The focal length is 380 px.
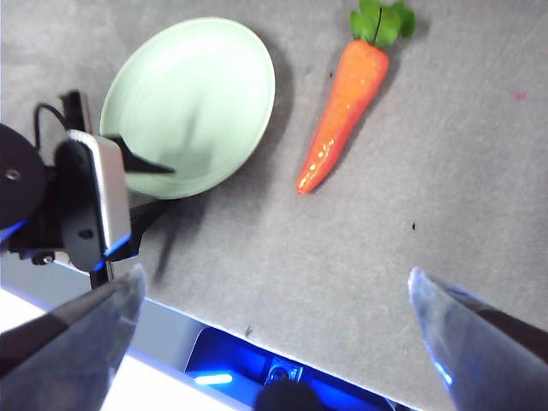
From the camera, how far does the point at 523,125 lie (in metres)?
0.301

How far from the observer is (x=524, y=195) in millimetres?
289

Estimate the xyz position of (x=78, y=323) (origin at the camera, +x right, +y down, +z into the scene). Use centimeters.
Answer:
(-3.8, 2.2, 7.2)

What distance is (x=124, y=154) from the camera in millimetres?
305

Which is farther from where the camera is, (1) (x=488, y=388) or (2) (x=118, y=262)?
(2) (x=118, y=262)

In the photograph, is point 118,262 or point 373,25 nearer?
point 373,25

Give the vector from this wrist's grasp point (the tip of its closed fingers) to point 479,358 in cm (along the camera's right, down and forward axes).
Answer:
(3.9, 0.4, -5.8)

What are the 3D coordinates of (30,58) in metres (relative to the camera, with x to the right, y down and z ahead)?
(-0.339, -0.197, 0.523)

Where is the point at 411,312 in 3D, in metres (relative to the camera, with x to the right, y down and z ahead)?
(0.034, 0.028, 0.100)

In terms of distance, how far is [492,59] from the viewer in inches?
12.69

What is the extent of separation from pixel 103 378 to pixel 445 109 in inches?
12.76

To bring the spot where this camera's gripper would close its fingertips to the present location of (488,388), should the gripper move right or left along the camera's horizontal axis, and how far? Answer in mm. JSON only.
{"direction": "right", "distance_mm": 37}

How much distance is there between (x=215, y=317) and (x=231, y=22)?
29.0 centimetres

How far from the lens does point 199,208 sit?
377mm

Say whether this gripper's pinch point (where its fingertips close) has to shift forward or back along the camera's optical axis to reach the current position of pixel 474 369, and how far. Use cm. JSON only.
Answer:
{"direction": "back", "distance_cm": 5.8}

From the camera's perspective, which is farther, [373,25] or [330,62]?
[330,62]

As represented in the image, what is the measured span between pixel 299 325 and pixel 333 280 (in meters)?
0.047

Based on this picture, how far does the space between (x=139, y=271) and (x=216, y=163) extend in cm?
28.7

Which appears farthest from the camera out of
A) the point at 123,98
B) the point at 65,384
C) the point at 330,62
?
the point at 123,98

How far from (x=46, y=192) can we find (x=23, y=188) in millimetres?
29

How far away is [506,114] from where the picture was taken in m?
0.308

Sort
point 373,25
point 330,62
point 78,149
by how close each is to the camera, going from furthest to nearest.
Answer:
point 330,62 → point 373,25 → point 78,149

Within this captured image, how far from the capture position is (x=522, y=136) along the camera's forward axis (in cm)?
30.0

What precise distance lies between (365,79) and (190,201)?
7.83 inches

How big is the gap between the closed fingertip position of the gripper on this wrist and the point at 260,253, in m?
0.213

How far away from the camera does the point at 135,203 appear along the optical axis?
403mm

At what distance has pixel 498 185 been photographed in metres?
0.296
